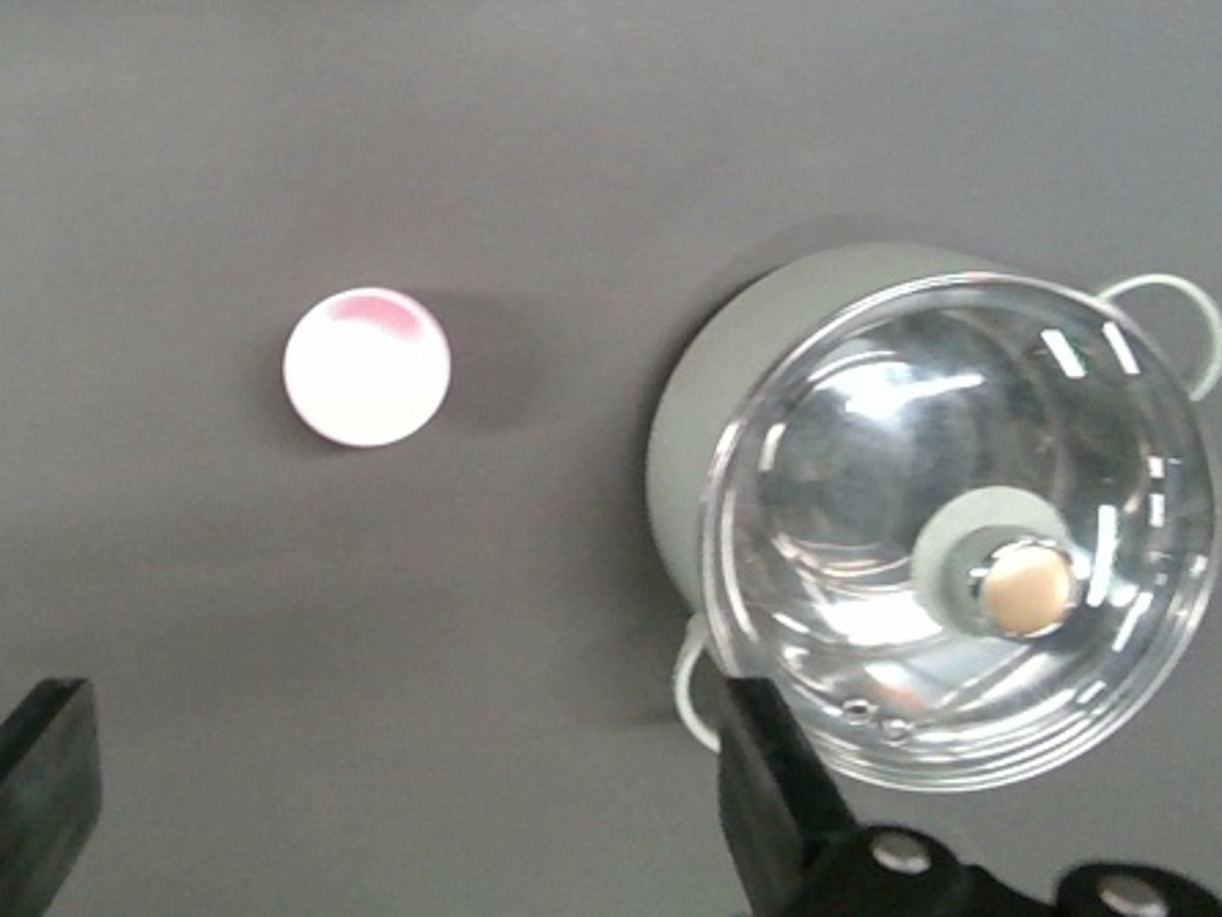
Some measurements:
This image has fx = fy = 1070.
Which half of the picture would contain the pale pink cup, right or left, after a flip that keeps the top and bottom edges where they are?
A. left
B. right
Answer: B.
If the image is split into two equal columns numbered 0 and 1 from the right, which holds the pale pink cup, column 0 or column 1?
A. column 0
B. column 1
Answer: B.
